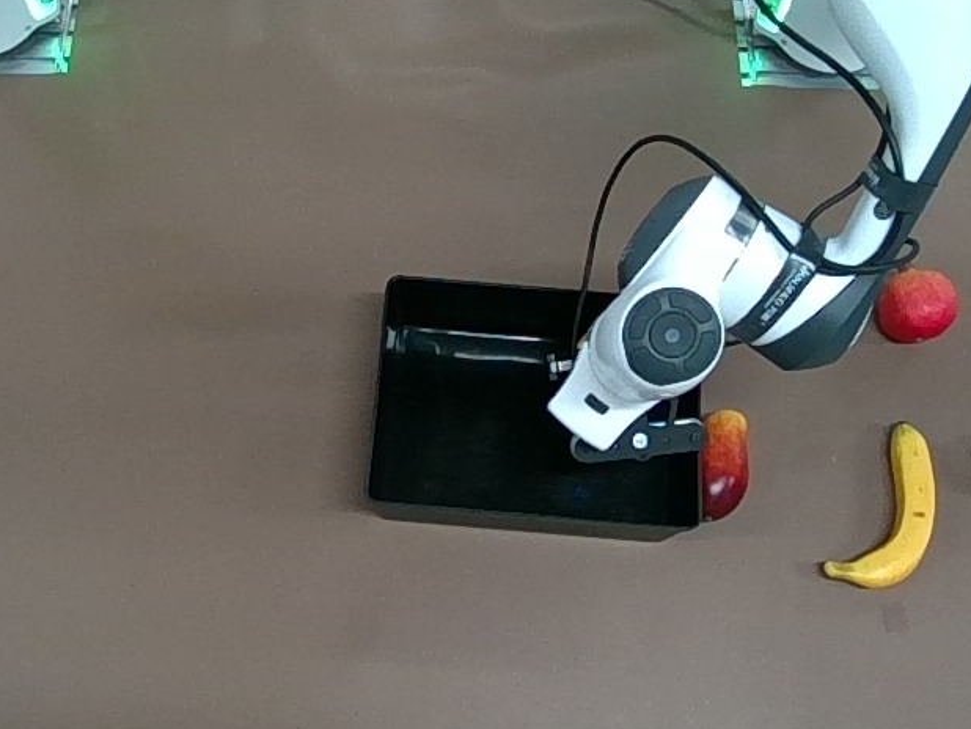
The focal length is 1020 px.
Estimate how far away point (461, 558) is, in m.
1.07
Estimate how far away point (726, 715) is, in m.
1.01
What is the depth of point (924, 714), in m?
1.01
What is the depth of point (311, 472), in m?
1.09
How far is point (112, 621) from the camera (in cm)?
104.4
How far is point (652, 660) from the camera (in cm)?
103.1
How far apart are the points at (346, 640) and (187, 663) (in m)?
0.16
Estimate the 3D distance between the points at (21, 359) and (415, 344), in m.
0.44
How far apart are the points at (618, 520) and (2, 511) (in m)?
0.65
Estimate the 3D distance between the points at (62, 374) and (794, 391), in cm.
80.5
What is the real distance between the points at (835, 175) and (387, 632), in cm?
74.8
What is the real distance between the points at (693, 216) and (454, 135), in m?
0.53
